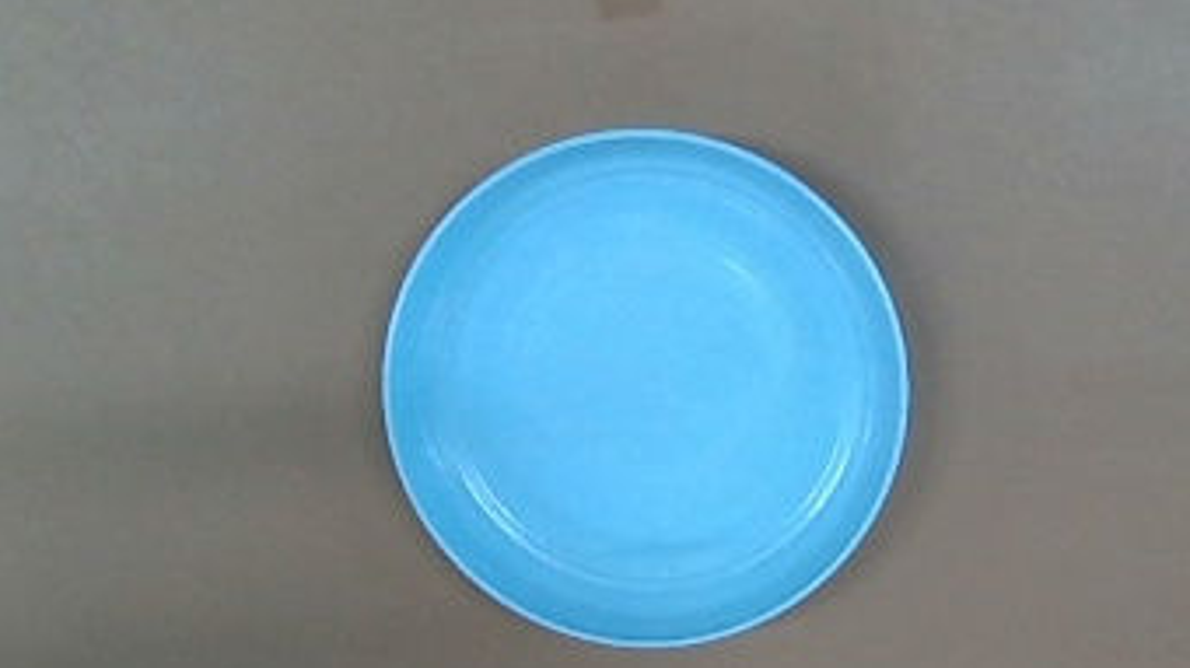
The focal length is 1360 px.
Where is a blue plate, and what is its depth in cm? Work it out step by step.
Position in the image: (642, 358)
Edges: (460, 204), (829, 573)
Size in the image = √((829 - 460)² + (573 - 204)²) = 522 px
Actual size ≈ 19.7 cm
Depth = focal length · actual size / size in the image = 1360 · 19.7 / 522 = 51.3 cm
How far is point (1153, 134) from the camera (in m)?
0.51
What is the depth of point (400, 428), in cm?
51.5
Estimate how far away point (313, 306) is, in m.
0.53
